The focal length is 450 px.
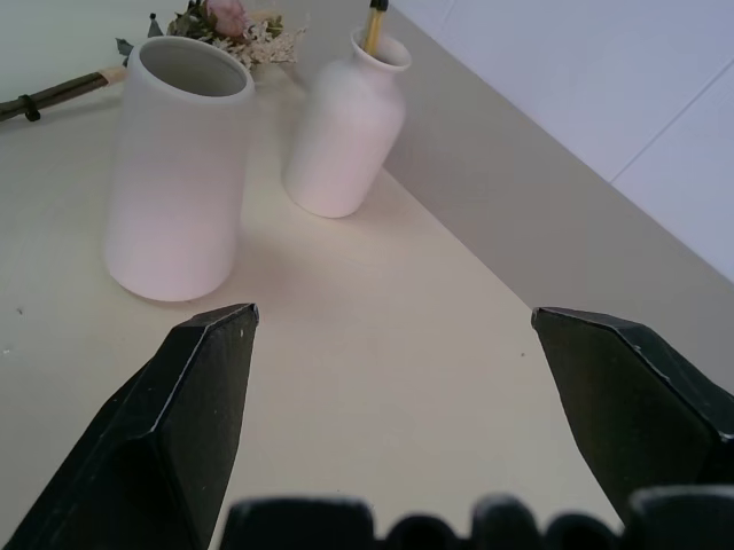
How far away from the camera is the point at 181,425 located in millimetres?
63

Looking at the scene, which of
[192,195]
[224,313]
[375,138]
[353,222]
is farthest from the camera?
[353,222]

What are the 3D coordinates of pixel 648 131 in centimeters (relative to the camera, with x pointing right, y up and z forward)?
(37.7, 18.8, 59.0)

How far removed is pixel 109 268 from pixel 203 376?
0.251 meters

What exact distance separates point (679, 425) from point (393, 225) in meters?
0.410

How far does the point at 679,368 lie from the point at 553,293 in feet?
1.543

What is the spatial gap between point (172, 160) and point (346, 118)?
16.3 centimetres

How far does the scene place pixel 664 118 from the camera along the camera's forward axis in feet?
1.889

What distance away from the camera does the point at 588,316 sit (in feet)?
0.278

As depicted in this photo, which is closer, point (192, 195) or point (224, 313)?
point (224, 313)

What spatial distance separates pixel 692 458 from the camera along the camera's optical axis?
61 mm

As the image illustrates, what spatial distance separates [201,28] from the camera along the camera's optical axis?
42.7 cm

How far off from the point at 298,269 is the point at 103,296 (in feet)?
0.466

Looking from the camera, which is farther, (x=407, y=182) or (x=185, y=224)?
(x=407, y=182)

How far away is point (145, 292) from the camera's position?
0.284m

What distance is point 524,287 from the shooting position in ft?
1.619

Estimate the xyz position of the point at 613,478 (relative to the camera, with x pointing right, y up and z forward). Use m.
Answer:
(0.043, -0.035, 0.076)

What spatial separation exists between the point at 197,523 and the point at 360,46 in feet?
1.164

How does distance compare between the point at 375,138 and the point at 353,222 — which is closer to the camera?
the point at 375,138

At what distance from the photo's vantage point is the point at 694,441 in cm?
6.0

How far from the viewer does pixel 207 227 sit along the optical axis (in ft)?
0.860

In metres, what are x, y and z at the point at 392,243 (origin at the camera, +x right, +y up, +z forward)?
(0.031, 0.030, 0.446)

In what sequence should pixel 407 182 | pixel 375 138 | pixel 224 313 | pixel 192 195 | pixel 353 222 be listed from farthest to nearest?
pixel 407 182, pixel 353 222, pixel 375 138, pixel 192 195, pixel 224 313
